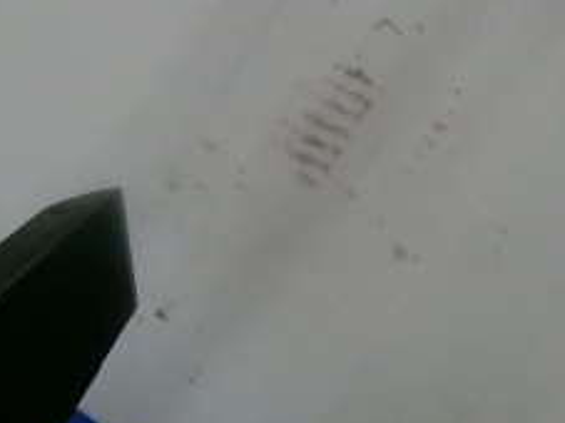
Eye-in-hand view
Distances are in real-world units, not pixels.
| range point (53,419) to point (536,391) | 292 millimeters. |
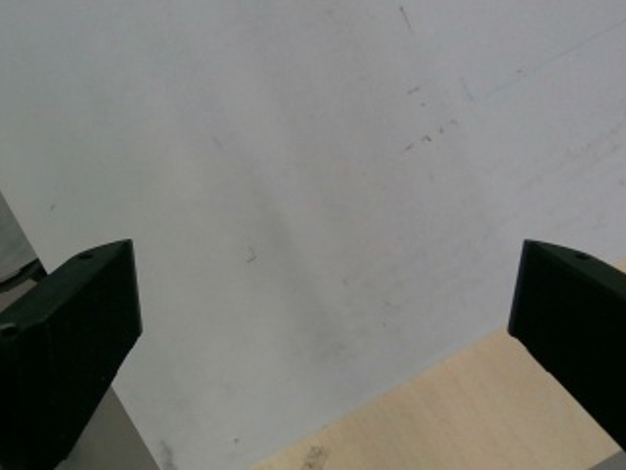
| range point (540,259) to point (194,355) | 186 millimeters. |
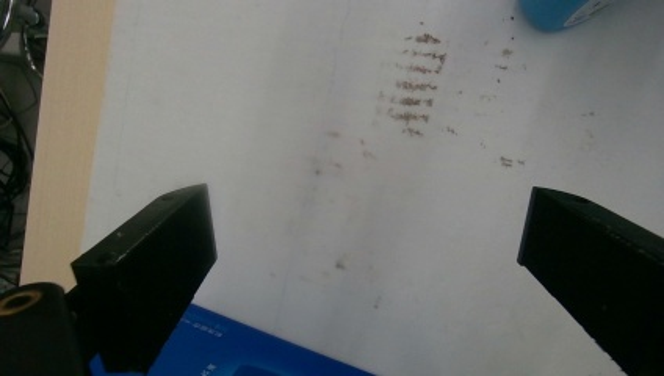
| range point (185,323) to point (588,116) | 330 millimeters. |
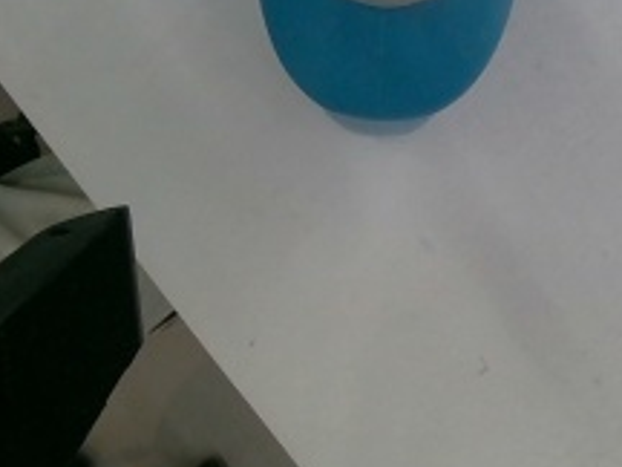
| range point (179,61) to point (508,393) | 216 millimeters. |
